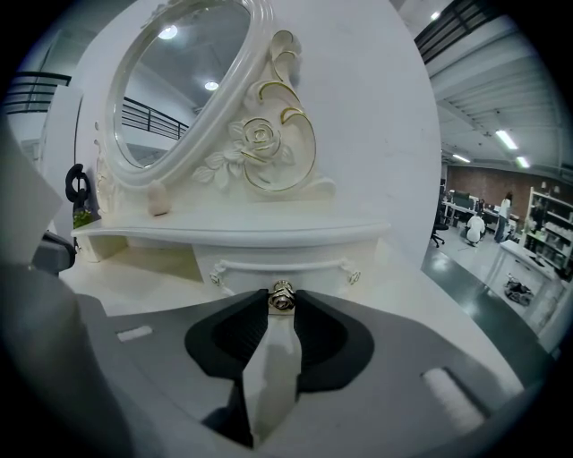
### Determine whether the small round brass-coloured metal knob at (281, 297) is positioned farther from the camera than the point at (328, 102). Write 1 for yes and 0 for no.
0

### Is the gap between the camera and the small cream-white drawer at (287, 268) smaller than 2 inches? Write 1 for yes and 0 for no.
0

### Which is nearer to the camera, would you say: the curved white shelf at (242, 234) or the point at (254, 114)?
The curved white shelf at (242, 234) is closer to the camera.

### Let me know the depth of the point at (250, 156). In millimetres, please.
186 millimetres, roughly.

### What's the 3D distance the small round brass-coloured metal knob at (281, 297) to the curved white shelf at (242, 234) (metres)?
Roughly 0.061 metres in a straight line.

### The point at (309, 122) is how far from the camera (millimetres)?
Roughly 170 millimetres.

